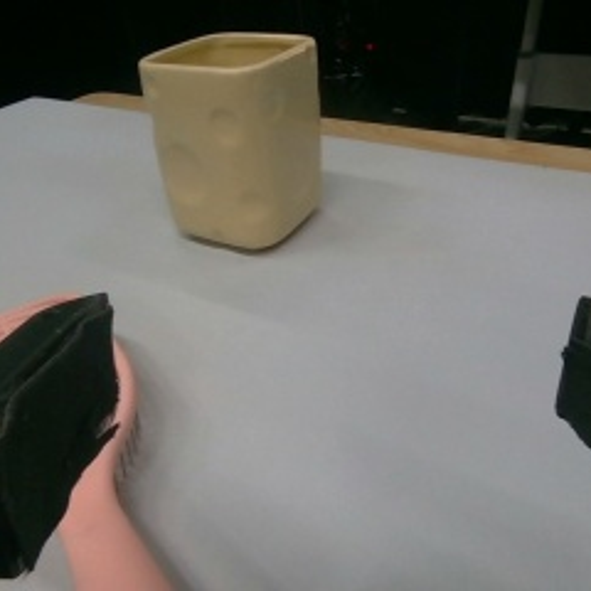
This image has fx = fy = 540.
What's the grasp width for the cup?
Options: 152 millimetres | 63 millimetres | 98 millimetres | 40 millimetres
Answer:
98 millimetres
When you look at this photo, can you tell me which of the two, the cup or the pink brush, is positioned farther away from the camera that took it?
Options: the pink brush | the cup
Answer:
the cup
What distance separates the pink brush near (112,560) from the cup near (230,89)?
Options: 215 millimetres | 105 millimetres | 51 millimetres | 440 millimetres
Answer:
215 millimetres
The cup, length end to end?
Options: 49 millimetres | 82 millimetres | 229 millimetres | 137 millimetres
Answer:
137 millimetres
